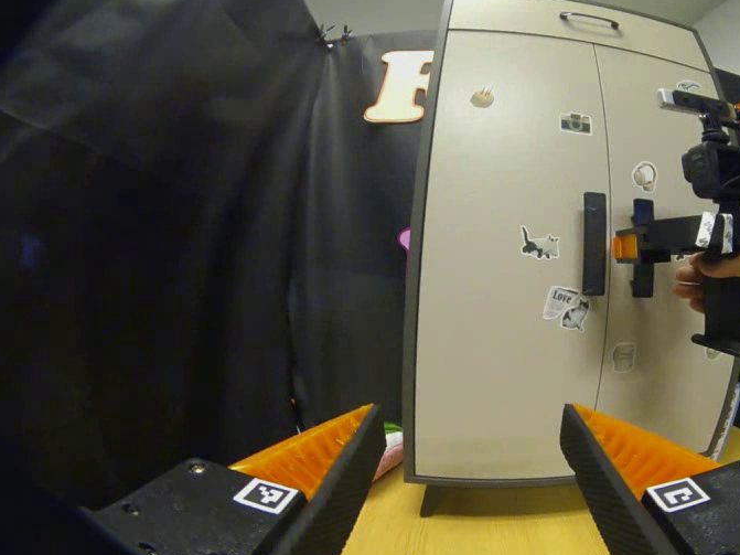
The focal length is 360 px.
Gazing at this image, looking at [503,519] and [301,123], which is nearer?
[503,519]

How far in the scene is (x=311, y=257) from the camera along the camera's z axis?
36.63 inches

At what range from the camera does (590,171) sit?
369mm

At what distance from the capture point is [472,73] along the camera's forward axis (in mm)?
413

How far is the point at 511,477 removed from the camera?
418mm

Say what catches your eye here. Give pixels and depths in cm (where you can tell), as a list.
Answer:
- wooden tabletop [483,550]
- beige double-door shoe cabinet [527,295]: 39.7 cm

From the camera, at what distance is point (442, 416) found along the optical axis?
43.0cm

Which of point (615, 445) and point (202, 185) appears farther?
point (202, 185)

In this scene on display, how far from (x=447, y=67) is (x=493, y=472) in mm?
680

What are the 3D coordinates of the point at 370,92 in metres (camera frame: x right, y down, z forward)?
(-0.034, -0.596, 0.891)

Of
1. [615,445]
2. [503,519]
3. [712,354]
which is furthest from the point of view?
[503,519]

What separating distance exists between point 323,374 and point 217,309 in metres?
0.395

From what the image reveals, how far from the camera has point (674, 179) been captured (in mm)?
326

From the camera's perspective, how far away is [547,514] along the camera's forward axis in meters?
0.418

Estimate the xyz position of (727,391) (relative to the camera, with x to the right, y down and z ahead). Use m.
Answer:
(0.523, 0.225, 0.304)

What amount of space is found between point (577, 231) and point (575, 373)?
213 mm

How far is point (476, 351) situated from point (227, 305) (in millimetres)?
518

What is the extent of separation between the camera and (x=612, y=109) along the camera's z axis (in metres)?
0.355
